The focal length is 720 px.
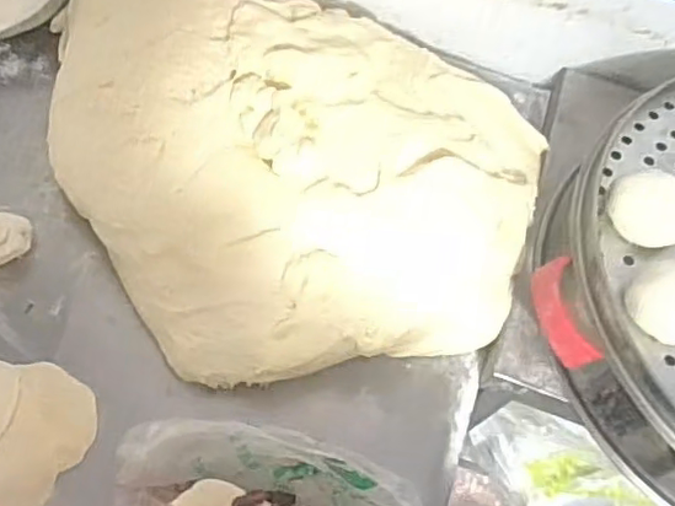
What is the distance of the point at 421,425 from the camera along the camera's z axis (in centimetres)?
68.6

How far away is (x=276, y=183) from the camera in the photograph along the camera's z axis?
0.675 metres

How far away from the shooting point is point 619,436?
67.0cm

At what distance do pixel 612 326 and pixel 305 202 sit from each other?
0.924 ft

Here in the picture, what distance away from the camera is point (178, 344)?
0.653 meters

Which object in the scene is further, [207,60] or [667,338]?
[207,60]

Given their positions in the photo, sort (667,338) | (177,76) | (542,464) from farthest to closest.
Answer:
(542,464), (177,76), (667,338)

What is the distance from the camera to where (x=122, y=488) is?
0.580 meters

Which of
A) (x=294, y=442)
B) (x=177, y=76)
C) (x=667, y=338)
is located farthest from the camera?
(x=177, y=76)

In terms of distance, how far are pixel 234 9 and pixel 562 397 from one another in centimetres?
51.1

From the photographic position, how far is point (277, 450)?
0.565m

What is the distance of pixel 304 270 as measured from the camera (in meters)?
0.650

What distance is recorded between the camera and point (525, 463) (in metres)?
0.944

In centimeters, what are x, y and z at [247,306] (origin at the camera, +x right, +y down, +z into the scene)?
(-8.2, 4.8, 64.5)

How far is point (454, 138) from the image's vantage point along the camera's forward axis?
28.31 inches

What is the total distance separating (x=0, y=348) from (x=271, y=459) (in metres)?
0.292

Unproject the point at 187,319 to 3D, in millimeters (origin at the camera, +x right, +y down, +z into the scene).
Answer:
(-139, 62, 651)

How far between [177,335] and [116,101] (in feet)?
0.779

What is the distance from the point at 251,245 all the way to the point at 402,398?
204mm

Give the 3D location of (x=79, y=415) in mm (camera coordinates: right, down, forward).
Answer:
(-235, 148, 629)

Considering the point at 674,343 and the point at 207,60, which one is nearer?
the point at 674,343

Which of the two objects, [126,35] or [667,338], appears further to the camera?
[126,35]

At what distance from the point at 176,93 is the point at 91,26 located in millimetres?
139
